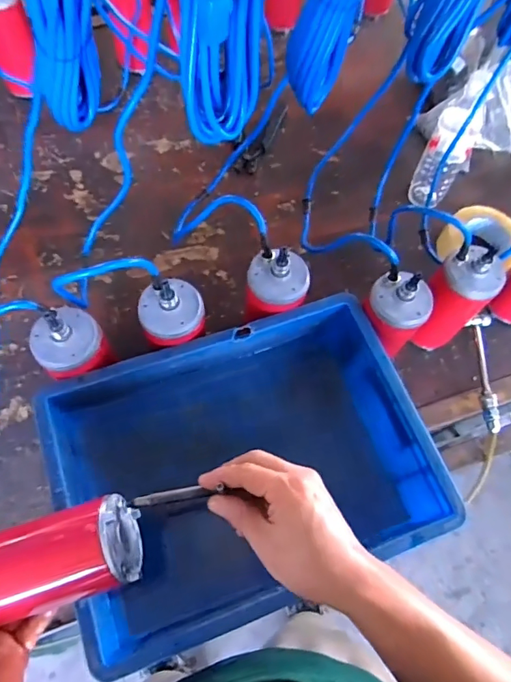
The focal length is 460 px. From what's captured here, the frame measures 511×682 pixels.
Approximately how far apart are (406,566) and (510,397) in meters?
0.818

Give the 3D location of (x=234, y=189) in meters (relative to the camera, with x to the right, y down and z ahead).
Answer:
(-0.038, -0.264, 0.820)

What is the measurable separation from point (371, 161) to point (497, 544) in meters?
1.134

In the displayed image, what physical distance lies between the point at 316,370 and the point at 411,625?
0.339 metres

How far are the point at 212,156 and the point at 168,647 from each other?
2.479ft

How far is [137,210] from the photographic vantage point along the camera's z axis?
0.791 metres

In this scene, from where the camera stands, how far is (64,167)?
2.670 feet

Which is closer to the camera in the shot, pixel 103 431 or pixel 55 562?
pixel 55 562

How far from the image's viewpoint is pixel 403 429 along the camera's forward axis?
53.5 cm

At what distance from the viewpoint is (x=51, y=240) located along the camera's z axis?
0.751 metres

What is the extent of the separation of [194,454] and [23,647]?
271mm

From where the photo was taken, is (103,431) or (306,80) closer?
(306,80)

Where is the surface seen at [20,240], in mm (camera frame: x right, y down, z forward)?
(-374, -160, 738)

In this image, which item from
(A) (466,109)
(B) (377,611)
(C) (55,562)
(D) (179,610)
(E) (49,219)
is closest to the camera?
(B) (377,611)

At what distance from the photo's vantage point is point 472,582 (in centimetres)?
126.8

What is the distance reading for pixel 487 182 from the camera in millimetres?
880

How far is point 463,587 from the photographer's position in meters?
1.264

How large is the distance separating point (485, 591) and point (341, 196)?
1148 millimetres

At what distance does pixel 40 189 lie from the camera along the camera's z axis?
0.787 meters

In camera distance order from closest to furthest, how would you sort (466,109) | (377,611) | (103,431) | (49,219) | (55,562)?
(377,611) → (55,562) → (103,431) → (466,109) → (49,219)

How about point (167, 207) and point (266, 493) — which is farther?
point (167, 207)

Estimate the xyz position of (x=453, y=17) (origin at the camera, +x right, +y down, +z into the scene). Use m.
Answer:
(0.187, -0.305, 0.449)

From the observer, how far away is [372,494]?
1.925ft
